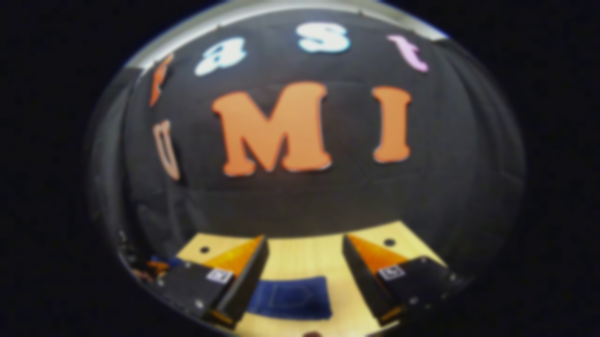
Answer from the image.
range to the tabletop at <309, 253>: 53.2 centimetres
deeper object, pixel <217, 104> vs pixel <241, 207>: pixel <241, 207>
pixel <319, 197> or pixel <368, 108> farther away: pixel <319, 197>
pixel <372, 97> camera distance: 38.5 centimetres
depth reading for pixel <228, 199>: 53.3 centimetres
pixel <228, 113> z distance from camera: 40.5 centimetres
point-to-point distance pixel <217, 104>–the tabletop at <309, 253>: 71.9 centimetres
